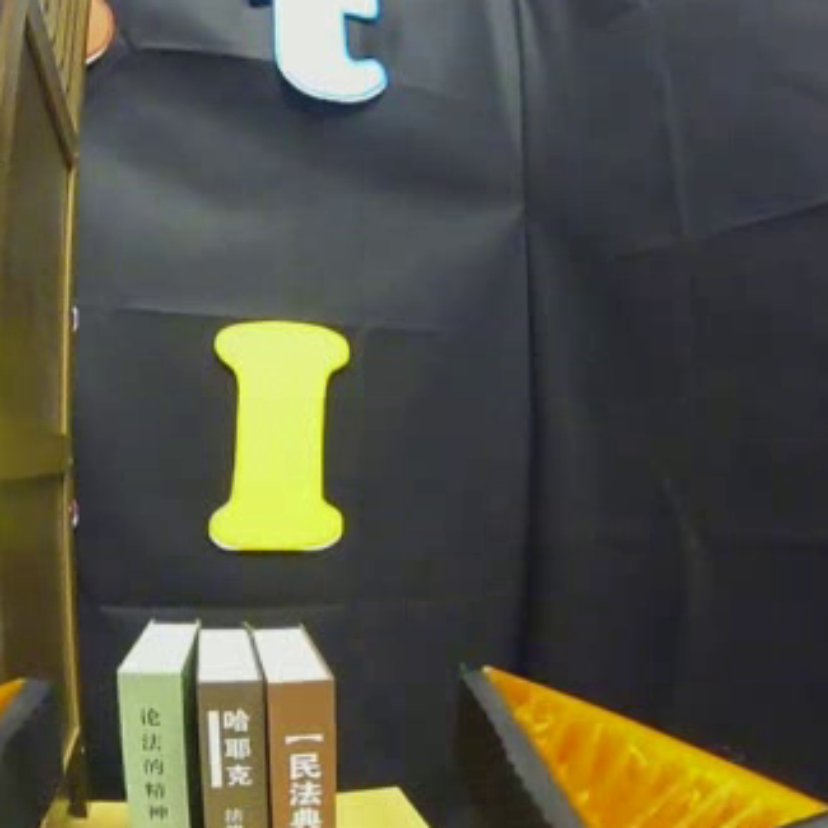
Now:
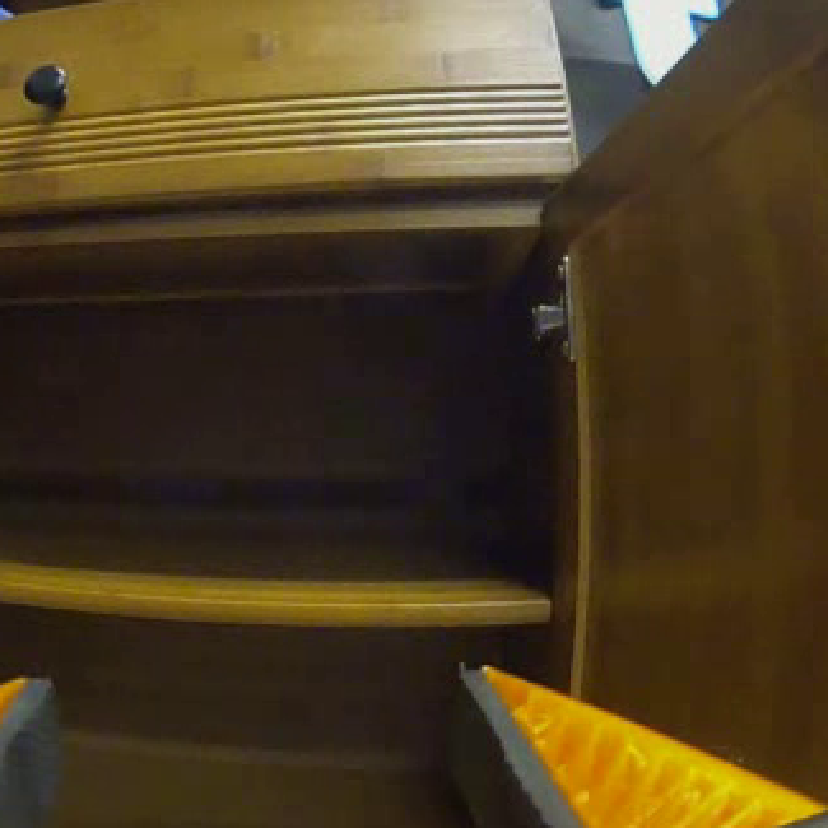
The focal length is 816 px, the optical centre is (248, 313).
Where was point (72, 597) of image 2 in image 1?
out of view
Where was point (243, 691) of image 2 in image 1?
out of view
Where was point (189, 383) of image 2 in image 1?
out of view
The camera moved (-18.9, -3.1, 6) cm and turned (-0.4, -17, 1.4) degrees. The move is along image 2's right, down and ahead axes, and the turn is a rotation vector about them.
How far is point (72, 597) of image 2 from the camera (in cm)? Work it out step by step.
Match in image 1: out of view, so can't triangulate
Depth by eye ~ 38.6 cm
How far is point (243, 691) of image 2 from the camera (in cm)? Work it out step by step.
Match in image 1: out of view, so can't triangulate
Depth by eye ~ 66.8 cm
